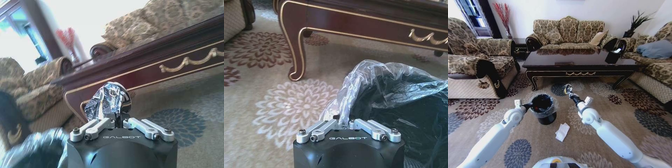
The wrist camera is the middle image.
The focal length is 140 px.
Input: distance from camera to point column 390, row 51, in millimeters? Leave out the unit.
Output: 1451
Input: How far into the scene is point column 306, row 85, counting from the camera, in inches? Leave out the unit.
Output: 31.3
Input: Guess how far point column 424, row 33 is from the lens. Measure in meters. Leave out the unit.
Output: 0.683
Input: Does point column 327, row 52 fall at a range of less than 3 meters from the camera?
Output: Yes.
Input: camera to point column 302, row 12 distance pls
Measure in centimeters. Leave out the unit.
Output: 57.7
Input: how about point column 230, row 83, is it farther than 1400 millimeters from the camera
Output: No.
